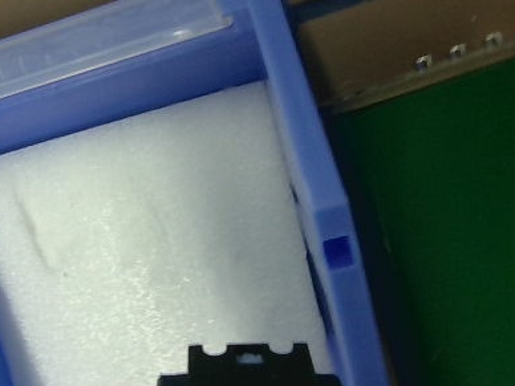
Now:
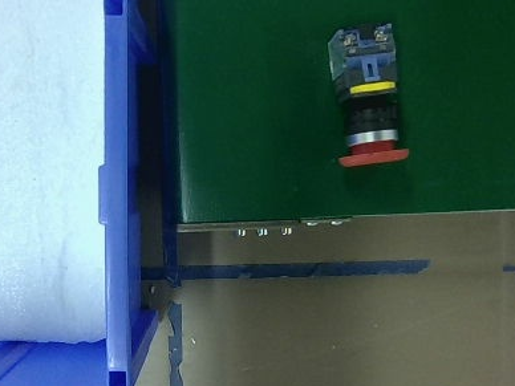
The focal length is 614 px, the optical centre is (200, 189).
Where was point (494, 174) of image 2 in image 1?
out of view
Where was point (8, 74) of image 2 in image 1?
[140, 267]
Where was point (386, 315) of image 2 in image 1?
out of view
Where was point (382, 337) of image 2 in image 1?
out of view
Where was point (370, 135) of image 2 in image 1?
out of view
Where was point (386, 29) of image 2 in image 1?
out of view
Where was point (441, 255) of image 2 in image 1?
out of view
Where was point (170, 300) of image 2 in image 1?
out of view
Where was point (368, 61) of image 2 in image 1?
out of view
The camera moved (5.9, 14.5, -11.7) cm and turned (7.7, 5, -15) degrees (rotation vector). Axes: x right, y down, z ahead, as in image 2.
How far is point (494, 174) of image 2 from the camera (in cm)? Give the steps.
Match in image 1: out of view, so can't triangulate
Estimated depth ≈ 35.9 cm
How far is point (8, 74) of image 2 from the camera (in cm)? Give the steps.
Match in image 1: (140, 267)
Lens distortion: small
Without the rotation = (140, 267) rotated by (-7.7, -5, 15) degrees = (54, 327)
Parallax in y = 327 - 74 = 253 px
Pixels from centre = 327 - 189 = 138 px
Depth = (focal length × move down - pixels from centre × move ahead) / parallax = (614 × 14.5 - 138 × (-11.7)) / 253 = (8903 - (-1614.6)) / 253 = 10517.6 / 253 = 41.6 cm
